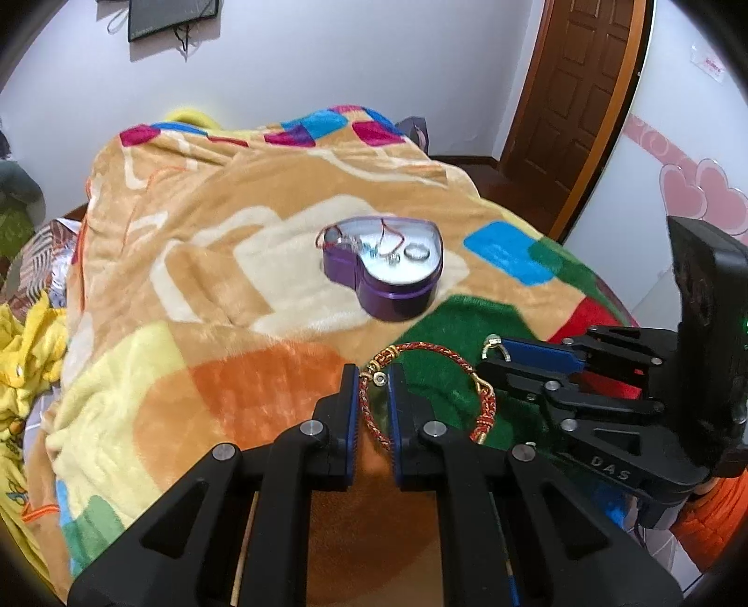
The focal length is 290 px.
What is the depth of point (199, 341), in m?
0.140
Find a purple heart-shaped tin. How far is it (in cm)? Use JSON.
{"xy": [388, 271], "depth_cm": 20.1}
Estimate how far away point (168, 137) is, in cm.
37.9
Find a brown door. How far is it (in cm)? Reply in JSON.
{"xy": [575, 94], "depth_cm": 106.4}
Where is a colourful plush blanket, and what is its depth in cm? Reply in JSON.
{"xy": [211, 290], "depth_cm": 20.2}
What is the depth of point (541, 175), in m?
1.582
